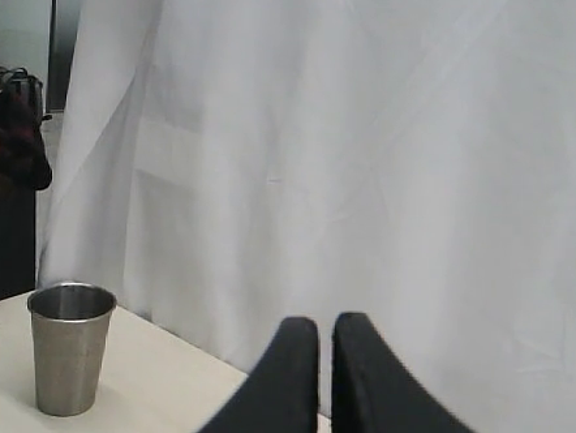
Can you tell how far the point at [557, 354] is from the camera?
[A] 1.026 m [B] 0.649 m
B
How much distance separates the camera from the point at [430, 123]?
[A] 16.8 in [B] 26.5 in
B
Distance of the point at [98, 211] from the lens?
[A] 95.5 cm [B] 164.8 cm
A
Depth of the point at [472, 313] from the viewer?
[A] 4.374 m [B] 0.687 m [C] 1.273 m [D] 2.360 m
B
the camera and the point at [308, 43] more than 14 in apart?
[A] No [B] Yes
B
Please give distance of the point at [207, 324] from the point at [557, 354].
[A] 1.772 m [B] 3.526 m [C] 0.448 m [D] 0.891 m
C
